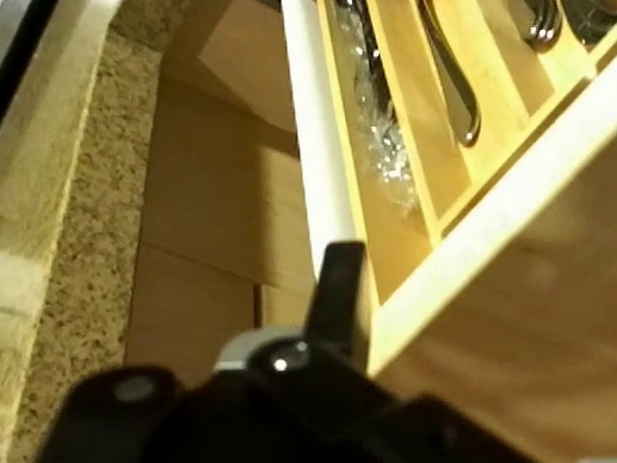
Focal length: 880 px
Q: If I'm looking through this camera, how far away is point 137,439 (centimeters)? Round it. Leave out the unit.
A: 10
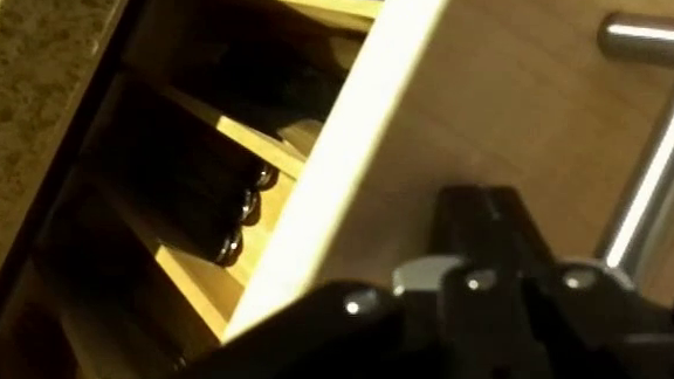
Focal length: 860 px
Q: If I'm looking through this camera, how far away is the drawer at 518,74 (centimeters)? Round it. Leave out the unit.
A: 18
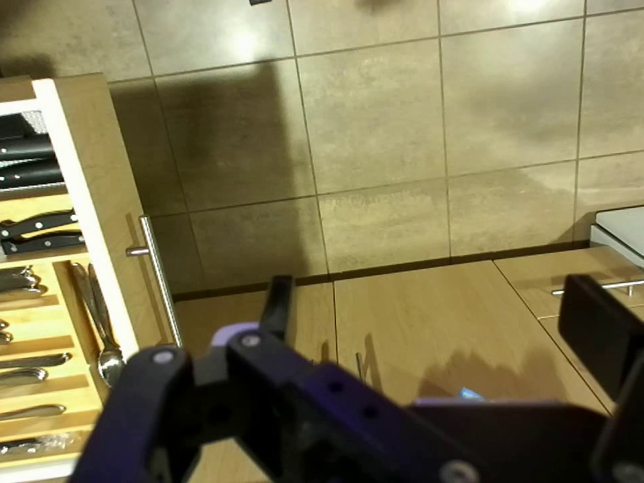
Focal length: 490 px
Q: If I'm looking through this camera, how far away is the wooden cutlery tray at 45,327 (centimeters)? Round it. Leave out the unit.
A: 63
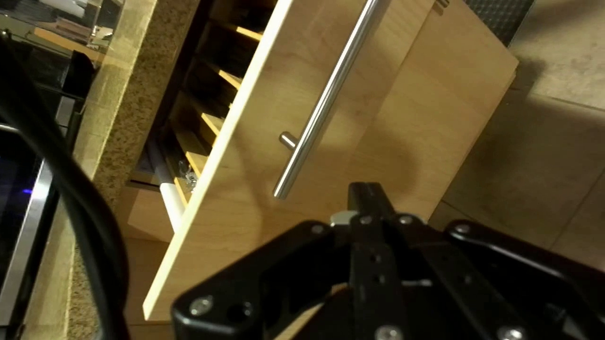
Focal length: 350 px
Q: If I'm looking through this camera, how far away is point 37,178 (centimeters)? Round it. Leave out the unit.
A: 74
